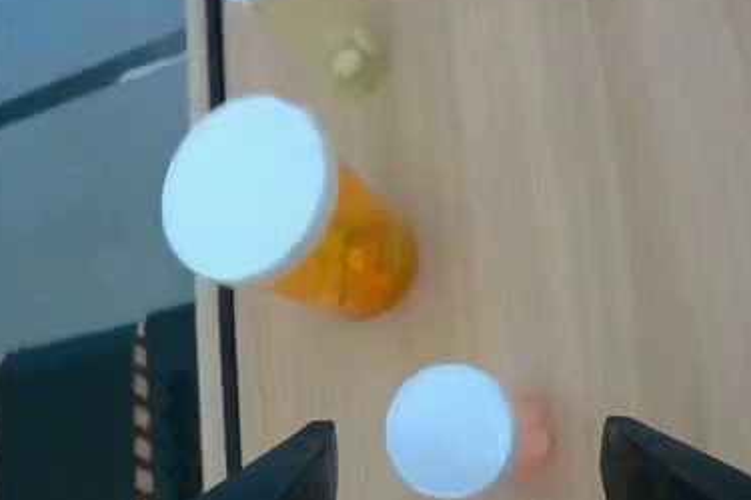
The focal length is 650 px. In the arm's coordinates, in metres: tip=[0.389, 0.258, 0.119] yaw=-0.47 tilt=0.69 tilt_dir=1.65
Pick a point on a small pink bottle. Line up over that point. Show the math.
Small pink bottle: at (451, 435)
Where the gripper would land: (494, 452)
Error right in the picture ≈ -0.009 m
Error up in the picture ≈ 0.004 m
Picture right, in the arm's axes = (cos(yaw), sin(yaw)) = (cos(-0.47), sin(-0.47)) = (0.892, -0.453)
Picture up, in the arm's axes = (-sin(yaw), cos(yaw)) = (0.453, 0.892)
Move = error right · picture right + error up · picture up = -0.009 · (0.892, -0.453) + 0.004 · (0.453, 0.892) = (-0.006, 0.008) m
Target = tip + move = (0.389, 0.258) + (-0.006, 0.008) = (0.383, 0.266) m
Distance to move = √((-0.006)² + 0.008²) = 0.010 m
Lined up already (within 0.02 m)? 0.010 < 0.02, so yes
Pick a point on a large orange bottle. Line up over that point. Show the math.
Large orange bottle: at (343, 267)
Where the gripper would land: (494, 452)
Error right in the picture ≈ -0.044 m
Error up in the picture ≈ 0.048 m
Picture right, in the arm's axes = (cos(yaw), sin(yaw)) = (cos(-0.47), sin(-0.47)) = (0.892, -0.453)
Picture up, in the arm's axes = (-sin(yaw), cos(yaw)) = (0.453, 0.892)
Move = error right · picture right + error up · picture up = -0.044 · (0.892, -0.453) + 0.048 · (0.453, 0.892) = (-0.018, 0.063) m
Target = tip + move = (0.389, 0.258) + (-0.018, 0.063) = (0.371, 0.321) m
Distance to move = √((-0.018)² + 0.063²) = 0.066 m
Lined up already (within 0.02 m)? 0.066 ≥ 0.02, so no
